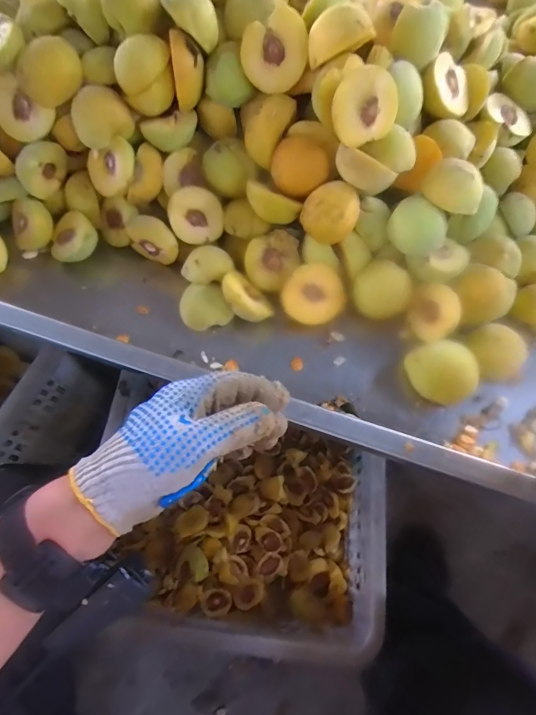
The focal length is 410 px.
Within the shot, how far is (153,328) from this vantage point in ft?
1.450

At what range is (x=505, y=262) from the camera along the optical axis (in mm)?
422

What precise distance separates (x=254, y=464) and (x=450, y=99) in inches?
19.70

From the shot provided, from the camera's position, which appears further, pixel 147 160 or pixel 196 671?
pixel 196 671

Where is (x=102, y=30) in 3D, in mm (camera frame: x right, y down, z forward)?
(-171, -338, 424)

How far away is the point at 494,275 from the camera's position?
40.6 centimetres

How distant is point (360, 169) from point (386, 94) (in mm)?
63

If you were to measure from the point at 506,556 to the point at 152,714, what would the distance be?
618mm

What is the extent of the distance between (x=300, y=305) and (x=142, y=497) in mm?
263

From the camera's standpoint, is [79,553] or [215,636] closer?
[79,553]

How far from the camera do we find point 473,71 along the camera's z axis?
449 mm

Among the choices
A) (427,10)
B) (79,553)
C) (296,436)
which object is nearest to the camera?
(79,553)

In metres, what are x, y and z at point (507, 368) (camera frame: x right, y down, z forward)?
(0.242, 0.012, 0.408)

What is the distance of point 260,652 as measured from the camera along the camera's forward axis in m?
0.433

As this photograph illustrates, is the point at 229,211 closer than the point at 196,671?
Yes

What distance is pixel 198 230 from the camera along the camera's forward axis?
1.486ft

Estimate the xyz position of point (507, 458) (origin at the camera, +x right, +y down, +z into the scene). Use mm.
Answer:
(229, 96, 386)

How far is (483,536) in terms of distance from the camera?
69.2 cm

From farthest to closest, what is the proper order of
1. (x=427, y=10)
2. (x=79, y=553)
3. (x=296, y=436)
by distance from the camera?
(x=296, y=436)
(x=427, y=10)
(x=79, y=553)

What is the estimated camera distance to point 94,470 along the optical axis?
9.81 inches

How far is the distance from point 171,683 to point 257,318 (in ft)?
1.957

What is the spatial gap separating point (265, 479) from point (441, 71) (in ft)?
1.713

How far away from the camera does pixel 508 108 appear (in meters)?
0.457
